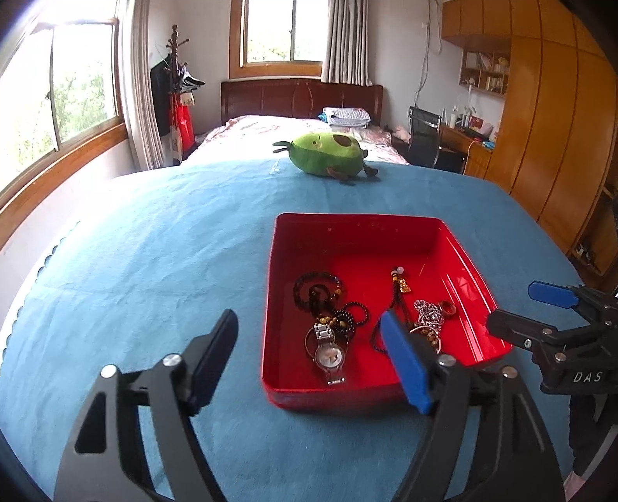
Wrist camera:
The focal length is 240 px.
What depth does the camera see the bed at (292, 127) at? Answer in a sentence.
The bed at (292, 127) lies at roughly 203.7 cm from the camera.
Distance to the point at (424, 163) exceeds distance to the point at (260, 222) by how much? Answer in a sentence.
Compared with the point at (260, 222), the point at (424, 163) is farther from the lens by 166.0 cm.
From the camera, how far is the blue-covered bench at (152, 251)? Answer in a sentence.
In camera coordinates, the blue-covered bench at (152, 251) has a depth of 34.7 cm.
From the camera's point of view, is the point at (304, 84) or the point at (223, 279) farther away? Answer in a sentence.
Between the point at (223, 279) and the point at (304, 84), the one lying at greater depth is the point at (304, 84).
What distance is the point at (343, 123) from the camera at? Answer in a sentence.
Seen from the camera, the point at (343, 123) lies at a depth of 207.2 cm.
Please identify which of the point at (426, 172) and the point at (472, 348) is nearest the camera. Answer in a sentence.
Between the point at (426, 172) and the point at (472, 348), the lens is nearest to the point at (472, 348).
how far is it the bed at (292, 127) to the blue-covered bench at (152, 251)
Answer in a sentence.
The actual distance between the bed at (292, 127) and the blue-covered bench at (152, 251) is close to 205.7 cm.
